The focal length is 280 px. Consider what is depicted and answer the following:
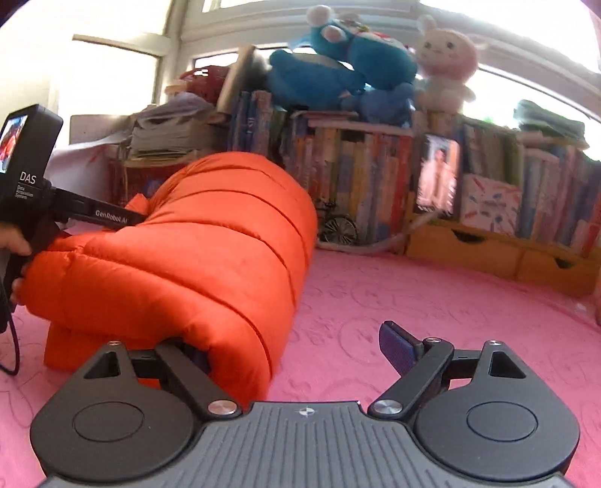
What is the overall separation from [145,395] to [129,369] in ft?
0.04

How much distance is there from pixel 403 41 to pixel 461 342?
2.120 ft

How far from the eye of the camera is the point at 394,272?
429 mm

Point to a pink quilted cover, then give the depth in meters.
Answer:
(432, 300), 0.353 meters

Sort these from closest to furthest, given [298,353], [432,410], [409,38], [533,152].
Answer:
[432,410] < [298,353] < [533,152] < [409,38]

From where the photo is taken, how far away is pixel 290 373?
0.22 m

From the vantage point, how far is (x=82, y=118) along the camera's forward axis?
0.47 m

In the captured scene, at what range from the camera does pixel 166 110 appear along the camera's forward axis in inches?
18.45

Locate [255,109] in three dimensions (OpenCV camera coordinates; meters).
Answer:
(-0.093, -0.281, 0.471)

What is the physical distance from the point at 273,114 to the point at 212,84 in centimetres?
16.2

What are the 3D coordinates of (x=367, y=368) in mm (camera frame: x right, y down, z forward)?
(54, 95, 230)

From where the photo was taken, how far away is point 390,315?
314 mm

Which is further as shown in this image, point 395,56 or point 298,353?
point 395,56

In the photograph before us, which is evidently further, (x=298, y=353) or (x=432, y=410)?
(x=298, y=353)

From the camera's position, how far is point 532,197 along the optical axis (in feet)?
1.31

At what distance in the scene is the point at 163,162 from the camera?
1.485 ft

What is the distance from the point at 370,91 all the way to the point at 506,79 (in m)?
0.39

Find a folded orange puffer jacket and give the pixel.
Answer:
(196, 248)

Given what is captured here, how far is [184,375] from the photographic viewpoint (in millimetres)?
66
